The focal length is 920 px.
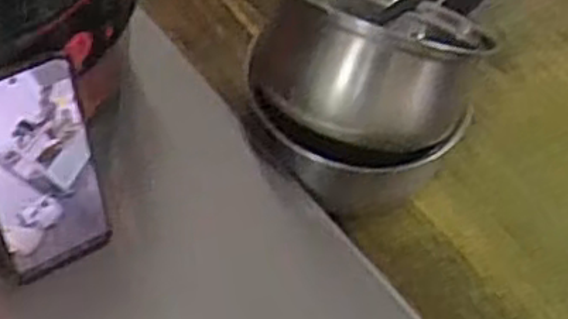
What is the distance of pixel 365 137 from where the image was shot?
682 millimetres

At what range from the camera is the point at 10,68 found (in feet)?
1.737

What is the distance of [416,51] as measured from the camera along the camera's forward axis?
2.161ft

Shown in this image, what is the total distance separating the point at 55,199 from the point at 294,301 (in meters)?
0.183

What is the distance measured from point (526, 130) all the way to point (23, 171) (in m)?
0.465

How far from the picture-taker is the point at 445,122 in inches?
27.13

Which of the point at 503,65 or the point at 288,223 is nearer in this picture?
the point at 288,223

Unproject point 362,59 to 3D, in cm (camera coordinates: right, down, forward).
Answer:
(5.6, -7.2, 66.6)

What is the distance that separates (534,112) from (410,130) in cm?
23.7

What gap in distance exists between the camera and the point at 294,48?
678mm

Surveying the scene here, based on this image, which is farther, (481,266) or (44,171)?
(481,266)

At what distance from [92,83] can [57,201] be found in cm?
9.5

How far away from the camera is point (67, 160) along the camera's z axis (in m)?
0.585

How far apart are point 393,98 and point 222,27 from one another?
10.44 inches

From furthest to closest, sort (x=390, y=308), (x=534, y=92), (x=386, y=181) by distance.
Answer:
(x=534, y=92) > (x=386, y=181) > (x=390, y=308)

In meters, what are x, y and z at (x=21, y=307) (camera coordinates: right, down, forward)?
(-0.219, 0.124, 0.752)

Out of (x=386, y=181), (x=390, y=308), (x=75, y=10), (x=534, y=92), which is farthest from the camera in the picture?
(x=534, y=92)

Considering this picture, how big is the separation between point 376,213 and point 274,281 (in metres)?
0.125

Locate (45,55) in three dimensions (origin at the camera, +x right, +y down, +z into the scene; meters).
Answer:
(-0.143, -0.063, 0.543)

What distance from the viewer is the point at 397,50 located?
0.660 meters

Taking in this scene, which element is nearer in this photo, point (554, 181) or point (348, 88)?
point (348, 88)

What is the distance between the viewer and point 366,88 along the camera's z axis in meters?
0.670

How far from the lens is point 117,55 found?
0.690 m
